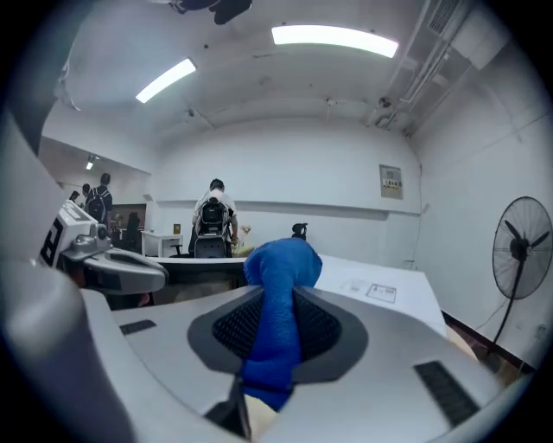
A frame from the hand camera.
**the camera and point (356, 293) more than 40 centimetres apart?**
No.

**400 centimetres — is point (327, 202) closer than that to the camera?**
Yes.

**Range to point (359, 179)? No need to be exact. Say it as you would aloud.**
One hundred seventy-eight centimetres.

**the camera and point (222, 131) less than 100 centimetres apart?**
No.

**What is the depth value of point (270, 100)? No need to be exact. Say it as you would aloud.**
One hundred sixty-seven centimetres.

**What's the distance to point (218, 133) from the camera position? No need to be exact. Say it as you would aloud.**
Two hundred twenty-four centimetres.

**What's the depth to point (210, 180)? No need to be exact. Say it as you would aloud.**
Two hundred twenty-three centimetres.

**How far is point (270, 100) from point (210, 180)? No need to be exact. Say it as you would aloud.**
One hundred seventy-five centimetres.

